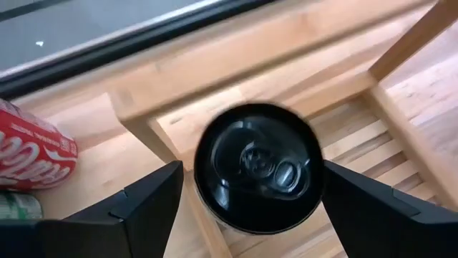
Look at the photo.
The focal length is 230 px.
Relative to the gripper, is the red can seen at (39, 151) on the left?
yes
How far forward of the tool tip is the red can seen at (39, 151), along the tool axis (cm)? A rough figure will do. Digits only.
7
